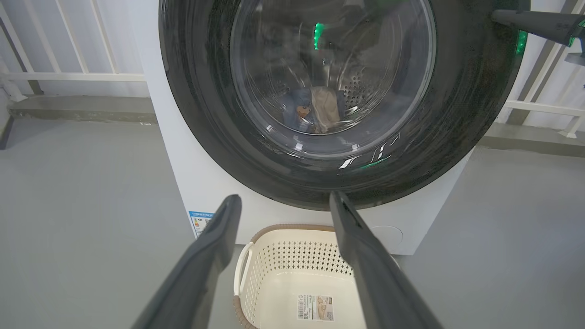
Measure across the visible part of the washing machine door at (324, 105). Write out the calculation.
Real size ≈ 46.1 cm
Endpoints: (177, 105), (502, 105)
Apparent size = 502 − 177 = 325 px
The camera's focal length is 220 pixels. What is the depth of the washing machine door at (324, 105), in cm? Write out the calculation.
Depth = focal length × real size / apparent size = 220 × 46.1 / 325 = 31.2 cm
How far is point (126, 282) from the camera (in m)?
0.477
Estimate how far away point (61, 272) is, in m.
0.481
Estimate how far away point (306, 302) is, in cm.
46.1
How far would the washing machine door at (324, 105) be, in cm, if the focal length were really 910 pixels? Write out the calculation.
Depth = focal length × real size / apparent size = 910 × 46.1 / 325 = 129.1 cm
